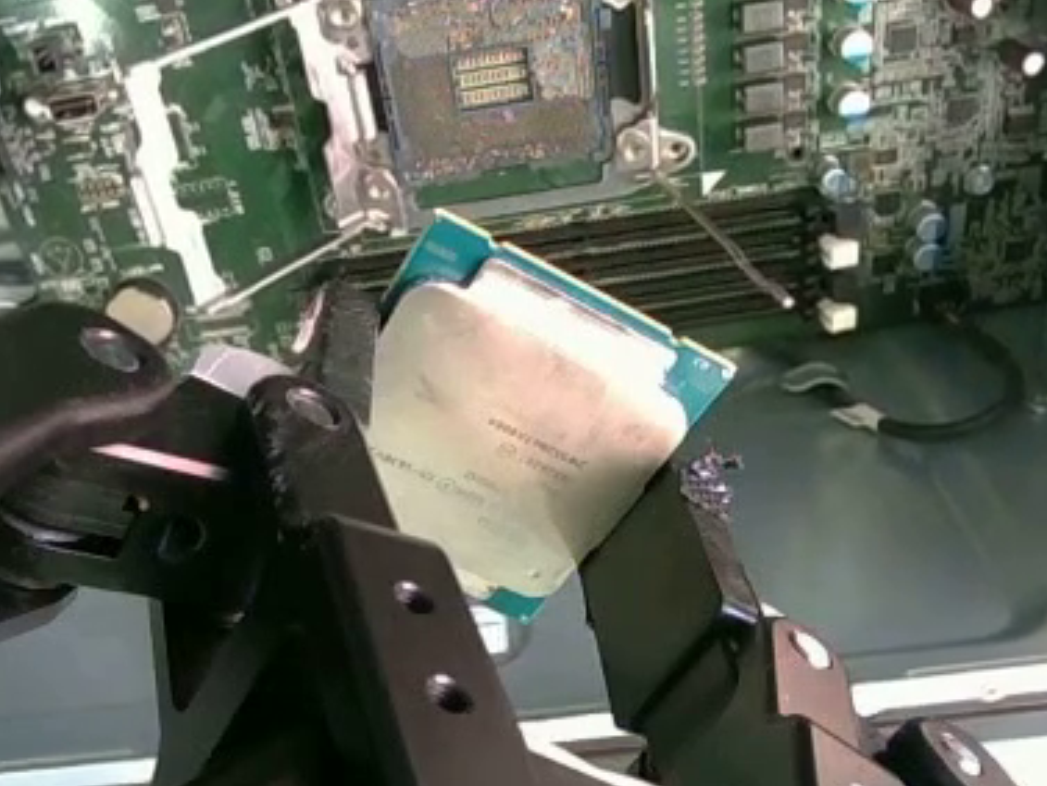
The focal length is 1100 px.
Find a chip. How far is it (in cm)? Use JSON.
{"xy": [517, 451], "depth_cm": 14.5}
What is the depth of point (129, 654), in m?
0.27
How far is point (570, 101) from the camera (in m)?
0.29
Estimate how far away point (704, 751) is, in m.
0.11
